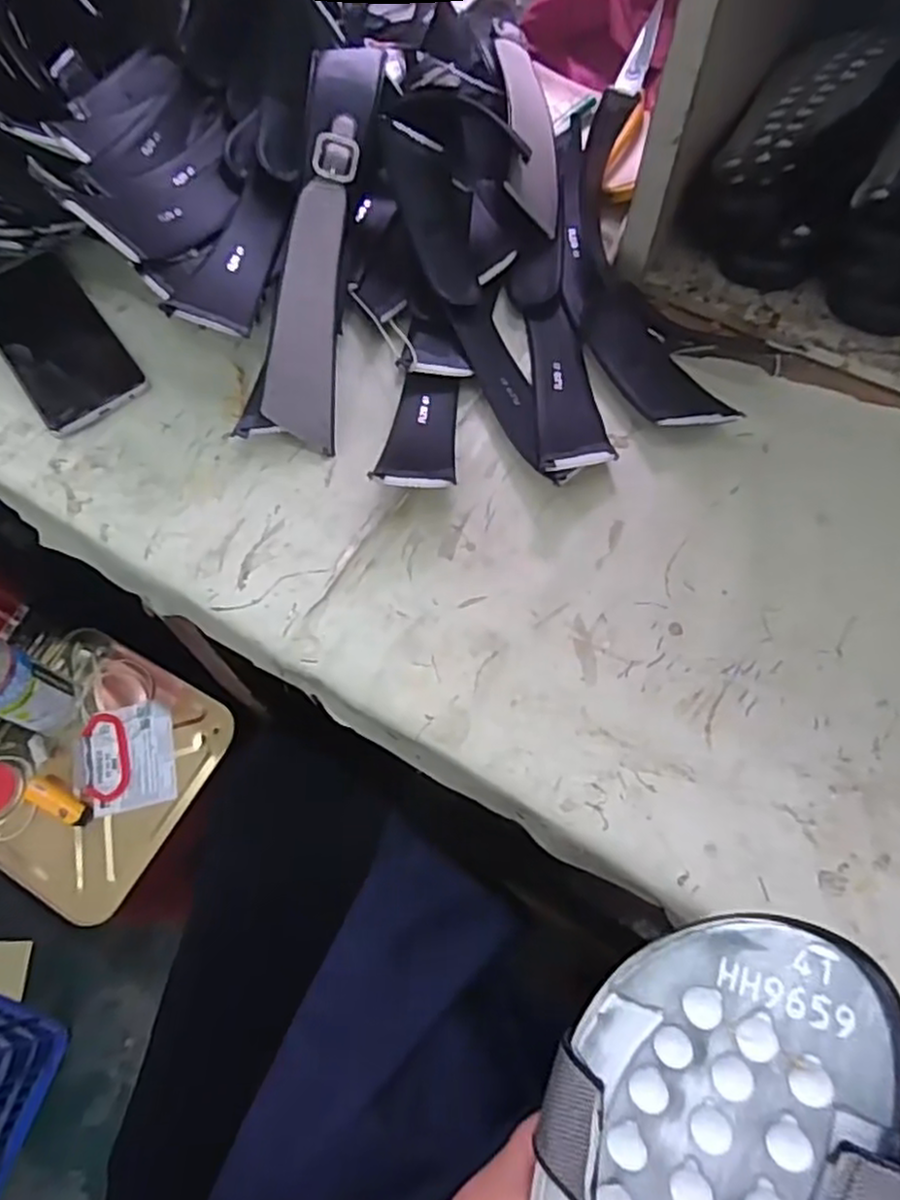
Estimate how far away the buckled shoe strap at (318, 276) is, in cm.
45.5
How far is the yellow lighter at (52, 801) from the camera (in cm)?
69.9
